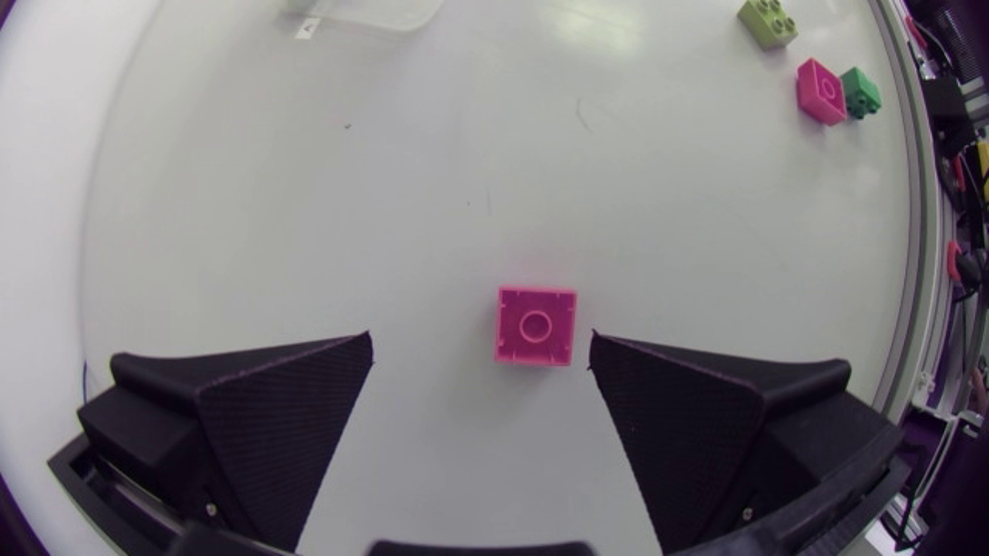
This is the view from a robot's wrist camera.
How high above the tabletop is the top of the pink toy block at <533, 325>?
2.1 cm
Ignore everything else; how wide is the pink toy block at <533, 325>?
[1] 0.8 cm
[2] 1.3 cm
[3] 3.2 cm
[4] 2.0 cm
[3] 3.2 cm
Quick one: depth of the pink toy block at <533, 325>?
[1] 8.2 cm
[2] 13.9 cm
[2] 13.9 cm
